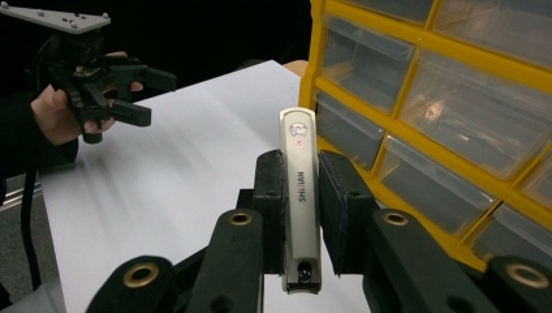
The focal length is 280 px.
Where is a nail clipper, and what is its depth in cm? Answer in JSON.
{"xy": [300, 201], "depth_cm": 9.7}
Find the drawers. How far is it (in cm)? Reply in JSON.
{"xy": [455, 111], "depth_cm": 25.5}
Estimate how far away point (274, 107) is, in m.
0.537
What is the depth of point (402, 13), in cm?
25.6
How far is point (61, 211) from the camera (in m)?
0.358
